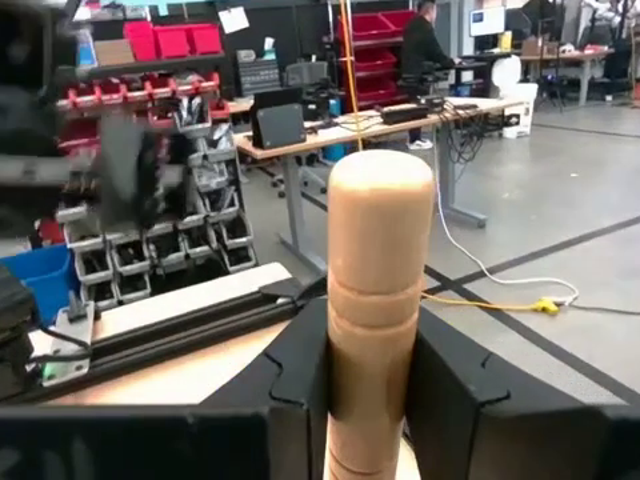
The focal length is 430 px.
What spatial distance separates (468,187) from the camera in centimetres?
362.9

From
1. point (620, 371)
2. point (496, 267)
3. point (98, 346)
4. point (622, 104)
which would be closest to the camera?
point (98, 346)

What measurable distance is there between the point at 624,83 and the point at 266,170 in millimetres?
4951

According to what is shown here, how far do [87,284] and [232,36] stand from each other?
3527mm

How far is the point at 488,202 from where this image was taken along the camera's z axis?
327.2 centimetres

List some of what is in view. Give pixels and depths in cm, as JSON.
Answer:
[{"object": "wooden tool handle", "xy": [380, 282], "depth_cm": 7.5}]

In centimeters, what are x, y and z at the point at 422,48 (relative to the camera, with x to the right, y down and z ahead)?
(82.8, -155.4, 348.5)

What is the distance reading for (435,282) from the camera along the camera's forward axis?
91.98 inches

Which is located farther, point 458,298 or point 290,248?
point 290,248

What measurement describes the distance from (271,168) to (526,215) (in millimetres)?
2648

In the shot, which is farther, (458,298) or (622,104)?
(622,104)

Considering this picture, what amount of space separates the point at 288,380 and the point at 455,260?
2.60m

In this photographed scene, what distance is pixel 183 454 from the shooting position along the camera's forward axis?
3.5 cm

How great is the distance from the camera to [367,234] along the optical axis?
0.233 ft

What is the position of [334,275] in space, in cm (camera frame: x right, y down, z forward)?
(0.3, 0.7, 8.0)

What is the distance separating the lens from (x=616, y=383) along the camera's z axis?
1.54 meters

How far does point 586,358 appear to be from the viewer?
167.4cm

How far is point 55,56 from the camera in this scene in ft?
0.70
